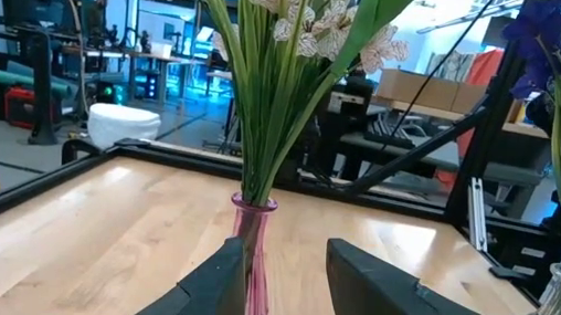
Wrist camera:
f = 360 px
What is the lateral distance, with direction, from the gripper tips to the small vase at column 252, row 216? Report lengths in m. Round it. 0.01 m left
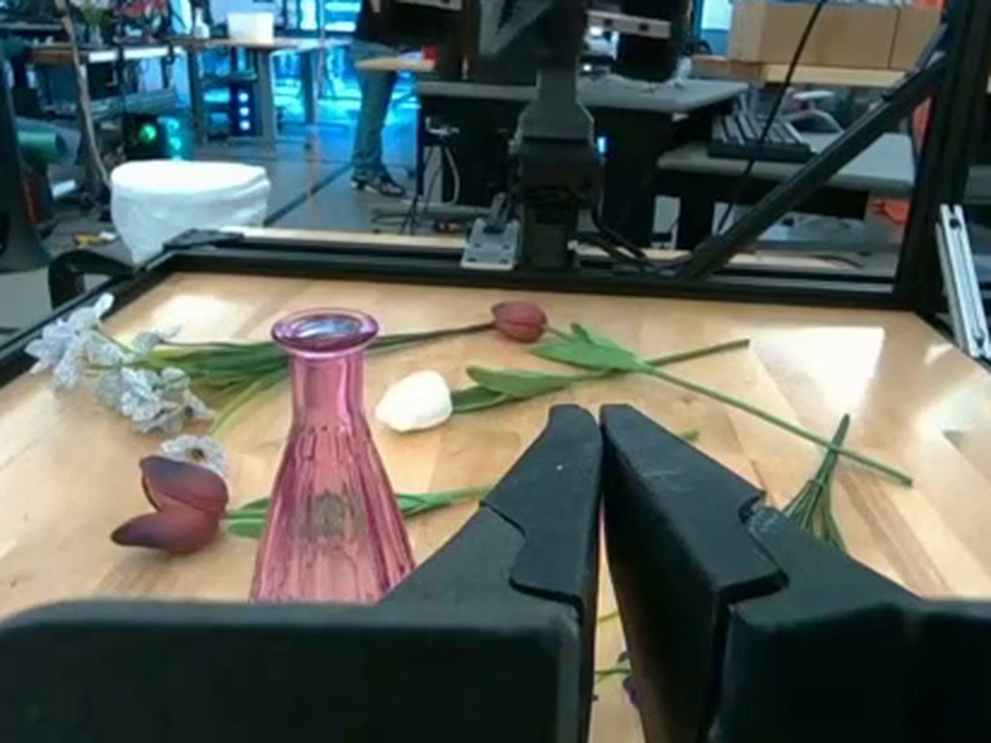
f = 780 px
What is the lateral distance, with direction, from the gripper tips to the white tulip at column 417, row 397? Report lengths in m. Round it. 0.08 m left
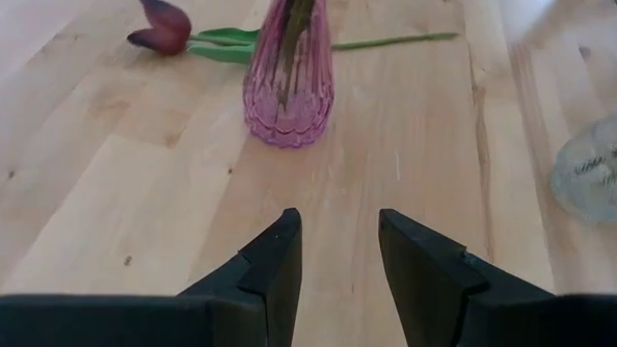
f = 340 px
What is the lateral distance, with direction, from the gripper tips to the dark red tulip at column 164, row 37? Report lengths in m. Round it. 0.13 m left
